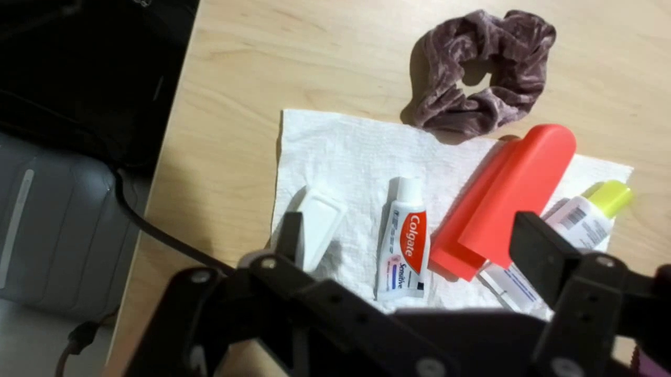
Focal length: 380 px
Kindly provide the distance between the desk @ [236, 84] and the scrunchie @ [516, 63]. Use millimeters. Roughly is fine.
190 millimeters.
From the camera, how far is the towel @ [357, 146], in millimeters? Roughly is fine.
277 millimeters.
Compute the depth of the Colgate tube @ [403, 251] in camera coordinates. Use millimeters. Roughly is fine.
277 millimeters.
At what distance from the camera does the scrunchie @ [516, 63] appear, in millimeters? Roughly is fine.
261 millimeters.
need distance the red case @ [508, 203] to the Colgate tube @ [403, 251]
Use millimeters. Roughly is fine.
79 millimeters.
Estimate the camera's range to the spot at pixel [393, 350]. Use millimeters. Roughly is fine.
74 millimeters.
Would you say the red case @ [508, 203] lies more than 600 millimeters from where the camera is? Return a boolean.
False
